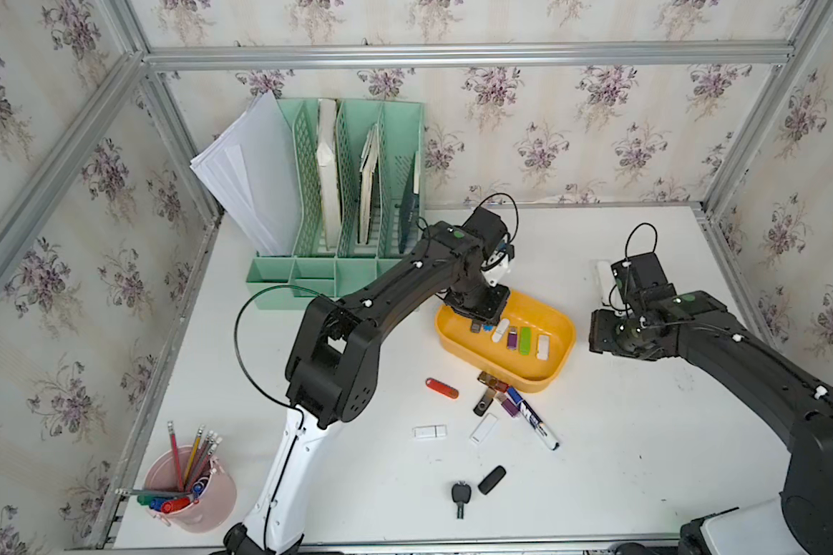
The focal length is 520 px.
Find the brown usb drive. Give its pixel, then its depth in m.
(489, 380), 0.945 m
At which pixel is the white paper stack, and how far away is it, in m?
(250, 167), 0.965 m
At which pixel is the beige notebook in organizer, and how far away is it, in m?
(369, 154), 1.027 m
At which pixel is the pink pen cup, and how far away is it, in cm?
(195, 492), 71.5 cm
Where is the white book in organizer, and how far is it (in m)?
(331, 211), 1.044 m
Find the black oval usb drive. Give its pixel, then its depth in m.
(492, 478), 0.841 m
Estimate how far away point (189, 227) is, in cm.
116.9
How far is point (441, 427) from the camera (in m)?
0.891
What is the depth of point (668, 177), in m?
1.233
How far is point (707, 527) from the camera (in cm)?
64.7
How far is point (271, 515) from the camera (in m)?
0.629
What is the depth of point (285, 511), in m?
0.622
